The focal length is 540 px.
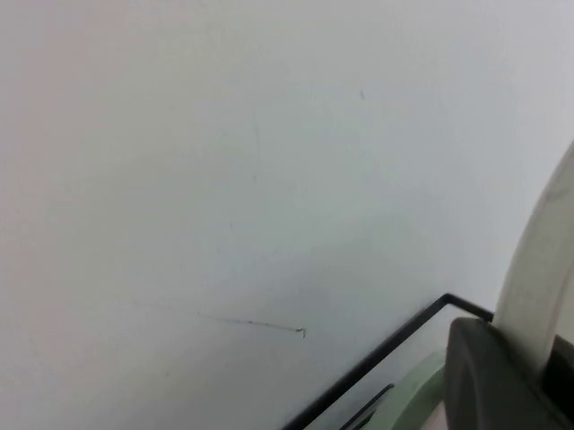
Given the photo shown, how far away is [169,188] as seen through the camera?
0.29 m

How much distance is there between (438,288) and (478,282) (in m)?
0.07

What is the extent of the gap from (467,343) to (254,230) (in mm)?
241

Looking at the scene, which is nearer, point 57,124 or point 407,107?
point 57,124

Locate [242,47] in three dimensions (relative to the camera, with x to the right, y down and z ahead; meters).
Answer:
(-0.025, -0.093, 0.292)

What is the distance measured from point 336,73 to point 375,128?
56 mm

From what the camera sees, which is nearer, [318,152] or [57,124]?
[57,124]

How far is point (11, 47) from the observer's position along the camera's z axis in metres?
0.22

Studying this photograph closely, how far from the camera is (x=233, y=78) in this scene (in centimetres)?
29.4

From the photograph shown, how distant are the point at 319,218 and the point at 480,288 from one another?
257 mm

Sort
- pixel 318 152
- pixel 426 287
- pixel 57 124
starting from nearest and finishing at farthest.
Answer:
1. pixel 57 124
2. pixel 318 152
3. pixel 426 287

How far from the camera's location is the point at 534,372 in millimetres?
97

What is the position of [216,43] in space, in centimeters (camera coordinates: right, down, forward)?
(-3.7, -9.1, 28.2)

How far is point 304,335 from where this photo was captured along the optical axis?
40.0 cm

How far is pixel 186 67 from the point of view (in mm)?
275

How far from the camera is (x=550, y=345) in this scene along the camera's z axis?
3.89 inches

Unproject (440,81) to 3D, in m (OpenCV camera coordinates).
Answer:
(0.113, -0.104, 0.408)

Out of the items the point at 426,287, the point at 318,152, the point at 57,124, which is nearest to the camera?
the point at 57,124

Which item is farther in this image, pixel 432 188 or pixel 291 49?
pixel 432 188

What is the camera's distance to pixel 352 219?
394 mm

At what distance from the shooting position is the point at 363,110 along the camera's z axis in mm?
366

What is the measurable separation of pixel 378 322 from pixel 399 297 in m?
0.03

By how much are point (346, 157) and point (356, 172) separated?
1.7cm
